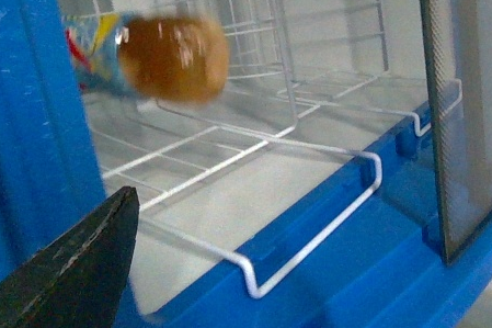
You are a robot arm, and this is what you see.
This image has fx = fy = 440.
Is the drink seen at (151, 56) still farther away than 16 inches along the line the tool tip is pointing?
A. Yes
B. No
B
How far must the arm move sideways so the gripper is aligned with the drink seen at (151, 56)?
A. 3.7 inches to the right
B. 3.7 inches to the left
B
